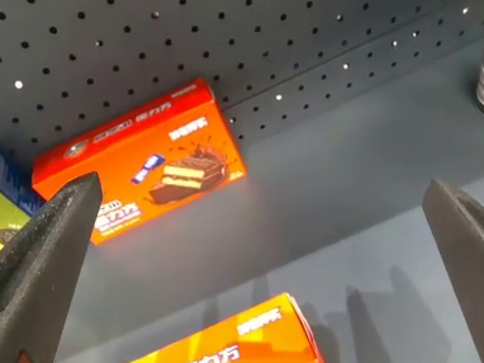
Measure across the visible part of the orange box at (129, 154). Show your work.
Real size: about 10.7 cm
Edges: (114, 121), (158, 215)
Apparent size = sqrt((158 - 114)^2 + (215 - 121)^2) = 104 px
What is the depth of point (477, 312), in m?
0.096
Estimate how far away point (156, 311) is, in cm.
36.7
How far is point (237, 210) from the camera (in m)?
0.408
